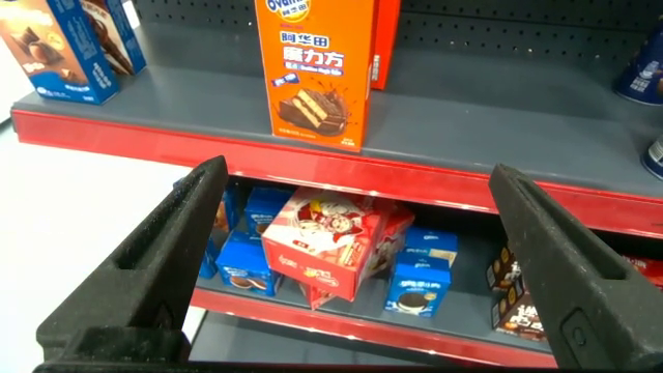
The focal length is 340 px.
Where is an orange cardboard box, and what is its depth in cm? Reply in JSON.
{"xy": [316, 31], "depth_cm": 27.6}
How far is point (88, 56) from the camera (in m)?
0.398
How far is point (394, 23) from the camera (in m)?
0.400
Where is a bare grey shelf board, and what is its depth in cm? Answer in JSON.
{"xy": [472, 110], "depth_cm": 43.1}
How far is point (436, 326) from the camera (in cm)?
65.2
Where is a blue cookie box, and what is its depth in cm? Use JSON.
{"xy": [420, 273], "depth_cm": 59.7}
